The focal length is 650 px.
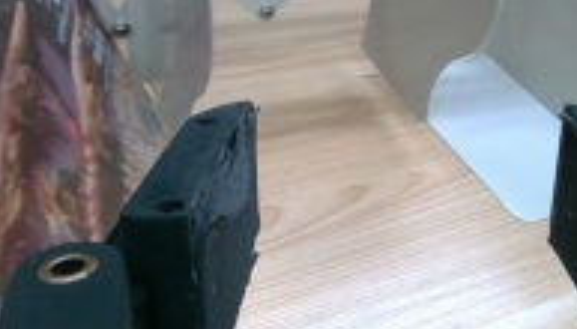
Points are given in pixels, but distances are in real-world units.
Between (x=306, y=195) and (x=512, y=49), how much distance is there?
0.190 meters

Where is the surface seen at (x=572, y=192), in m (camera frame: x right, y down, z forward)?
(0.043, 0.004, 0.095)

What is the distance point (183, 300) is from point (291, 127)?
1.002ft

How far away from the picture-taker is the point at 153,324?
0.076 m

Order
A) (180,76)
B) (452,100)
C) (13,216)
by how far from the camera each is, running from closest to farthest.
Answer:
1. (13,216)
2. (180,76)
3. (452,100)

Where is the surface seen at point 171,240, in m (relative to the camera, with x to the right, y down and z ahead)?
(-0.012, 0.008, 0.073)

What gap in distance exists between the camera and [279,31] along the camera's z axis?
1.450 feet

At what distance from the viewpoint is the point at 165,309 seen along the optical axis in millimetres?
76

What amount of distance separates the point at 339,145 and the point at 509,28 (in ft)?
0.500

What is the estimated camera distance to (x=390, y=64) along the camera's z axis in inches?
14.88

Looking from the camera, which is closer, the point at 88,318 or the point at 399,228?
the point at 88,318

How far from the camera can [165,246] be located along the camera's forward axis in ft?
0.239

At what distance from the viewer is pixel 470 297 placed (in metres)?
0.307

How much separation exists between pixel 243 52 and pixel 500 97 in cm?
17.2

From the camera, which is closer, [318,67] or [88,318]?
[88,318]

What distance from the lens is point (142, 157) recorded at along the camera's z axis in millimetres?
285

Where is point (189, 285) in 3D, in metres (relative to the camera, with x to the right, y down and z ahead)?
(-0.011, 0.013, 0.074)

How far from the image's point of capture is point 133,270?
0.244ft

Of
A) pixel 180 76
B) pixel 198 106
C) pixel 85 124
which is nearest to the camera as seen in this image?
pixel 85 124

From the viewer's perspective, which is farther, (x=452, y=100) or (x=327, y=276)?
(x=452, y=100)

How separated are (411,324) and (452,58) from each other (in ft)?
0.430

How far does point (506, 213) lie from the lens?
0.347 metres
